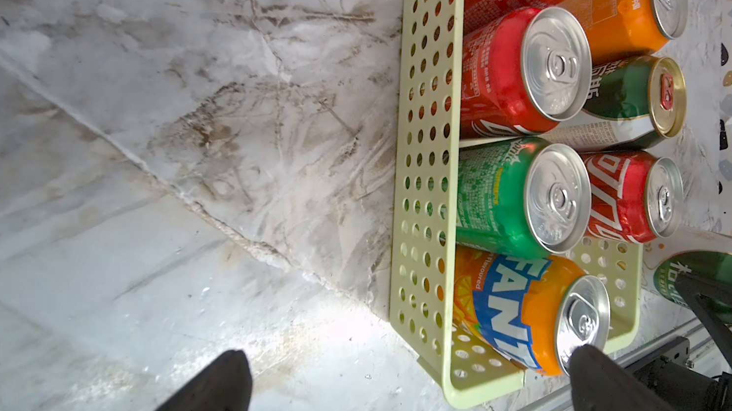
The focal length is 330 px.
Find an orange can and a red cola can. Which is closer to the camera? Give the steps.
Orange can: at (630, 10), depth ≈ 22.4 cm
Red cola can: at (528, 57), depth ≈ 16.7 cm
Compare the depths: 16.7 < 22.4
Closer to the camera: red cola can
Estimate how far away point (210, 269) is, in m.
0.196
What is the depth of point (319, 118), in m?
0.228
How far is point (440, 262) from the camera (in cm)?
19.3
